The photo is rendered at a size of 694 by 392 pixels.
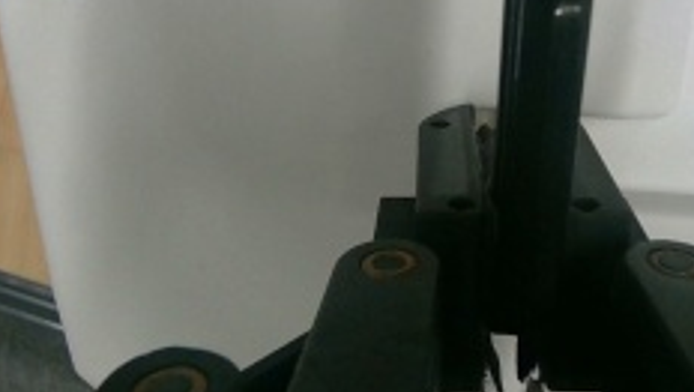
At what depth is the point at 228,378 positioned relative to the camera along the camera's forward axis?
0.211ft

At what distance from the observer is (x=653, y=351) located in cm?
6.5

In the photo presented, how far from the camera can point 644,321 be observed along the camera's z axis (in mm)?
67

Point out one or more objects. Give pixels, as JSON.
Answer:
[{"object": "handle bar", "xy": [548, 19]}]

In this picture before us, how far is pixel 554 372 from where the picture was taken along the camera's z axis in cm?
8.1

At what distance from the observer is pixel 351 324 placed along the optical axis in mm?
67

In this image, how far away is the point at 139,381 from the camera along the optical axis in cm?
6.5

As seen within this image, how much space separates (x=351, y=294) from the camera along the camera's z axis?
2.83 inches

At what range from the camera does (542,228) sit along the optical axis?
75 millimetres
